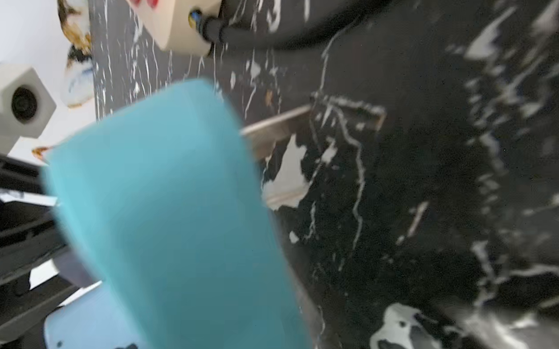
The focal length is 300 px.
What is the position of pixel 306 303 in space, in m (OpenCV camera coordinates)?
(0.013, 0.060, 0.147)

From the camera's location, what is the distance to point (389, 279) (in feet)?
0.376

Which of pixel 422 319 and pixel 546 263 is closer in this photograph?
pixel 546 263

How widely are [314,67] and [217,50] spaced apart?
7.9cm

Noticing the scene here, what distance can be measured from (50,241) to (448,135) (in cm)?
13.4

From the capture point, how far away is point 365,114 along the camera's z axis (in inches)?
4.56

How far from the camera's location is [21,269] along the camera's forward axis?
0.092 m

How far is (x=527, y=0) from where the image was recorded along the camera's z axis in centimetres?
8.3

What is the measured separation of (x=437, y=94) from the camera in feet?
0.323

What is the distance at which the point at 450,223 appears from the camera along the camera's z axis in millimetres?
99

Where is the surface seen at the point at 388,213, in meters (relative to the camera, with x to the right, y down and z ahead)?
(0.038, 0.014, 0.113)

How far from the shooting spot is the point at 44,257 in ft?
0.316

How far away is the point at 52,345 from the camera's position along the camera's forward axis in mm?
92

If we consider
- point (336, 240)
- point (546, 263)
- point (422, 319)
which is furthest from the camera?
point (336, 240)

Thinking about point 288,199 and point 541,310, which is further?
point 288,199

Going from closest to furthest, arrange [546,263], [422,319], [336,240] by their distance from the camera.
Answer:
[546,263] → [422,319] → [336,240]

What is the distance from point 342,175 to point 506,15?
0.208ft

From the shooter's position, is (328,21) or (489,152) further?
(328,21)

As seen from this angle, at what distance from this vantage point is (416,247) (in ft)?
0.349

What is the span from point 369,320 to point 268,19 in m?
0.133

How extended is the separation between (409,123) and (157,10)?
15.3 centimetres

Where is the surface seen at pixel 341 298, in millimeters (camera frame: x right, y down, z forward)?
(26, 50, 132)

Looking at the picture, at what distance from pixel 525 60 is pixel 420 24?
1.15 inches
